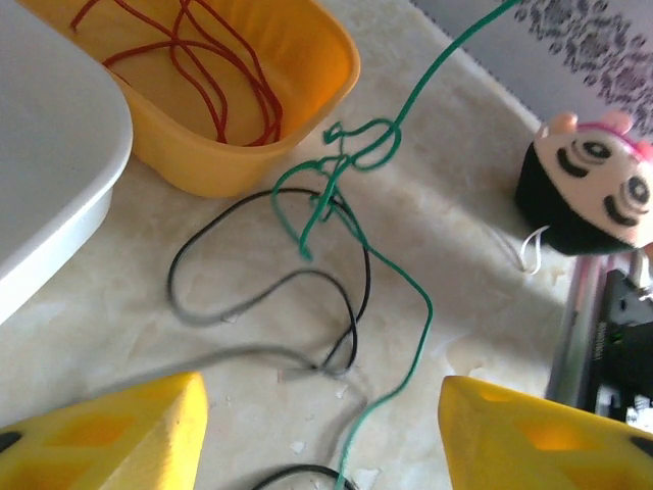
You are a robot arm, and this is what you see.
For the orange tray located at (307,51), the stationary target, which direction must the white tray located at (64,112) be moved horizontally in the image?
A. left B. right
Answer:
B. right
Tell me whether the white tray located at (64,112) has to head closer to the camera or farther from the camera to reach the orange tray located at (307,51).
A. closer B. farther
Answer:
B. farther
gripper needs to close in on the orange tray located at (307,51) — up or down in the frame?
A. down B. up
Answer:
B. up
